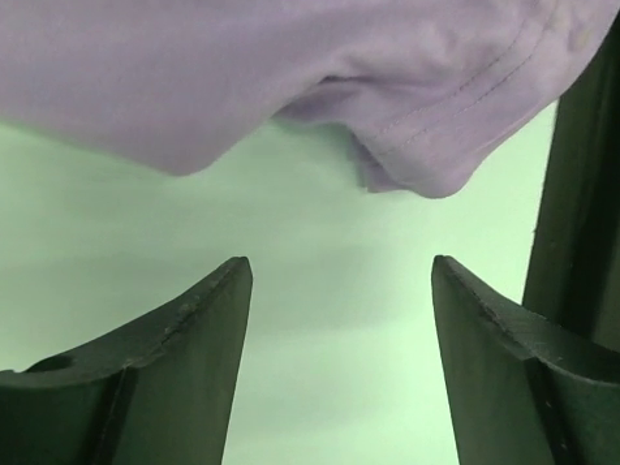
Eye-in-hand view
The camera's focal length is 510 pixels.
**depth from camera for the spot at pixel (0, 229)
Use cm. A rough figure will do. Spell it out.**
sixteen centimetres

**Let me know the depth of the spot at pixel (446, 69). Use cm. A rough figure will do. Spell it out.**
sixteen centimetres

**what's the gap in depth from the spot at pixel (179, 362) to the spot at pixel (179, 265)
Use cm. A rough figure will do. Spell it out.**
eight centimetres

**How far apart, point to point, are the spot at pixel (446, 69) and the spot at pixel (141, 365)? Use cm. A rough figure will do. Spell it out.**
thirteen centimetres

